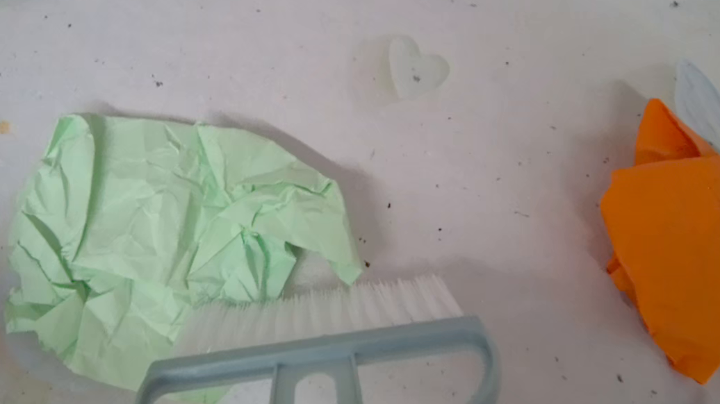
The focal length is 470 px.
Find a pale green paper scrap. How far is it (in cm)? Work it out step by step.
Position in the image: (165, 216)
Opposite edges: (11, 243), (360, 272)
Apparent span = √((360 - 11)² + (272 - 243)²) = 350 px
True span ≈ 14.5 cm
Distance from the camera = focal length · true span / apparent span = 470 · 14.5 / 350 = 19.5 cm
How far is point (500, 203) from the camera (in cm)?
22.7
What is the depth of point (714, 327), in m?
0.209
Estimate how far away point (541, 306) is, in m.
0.216
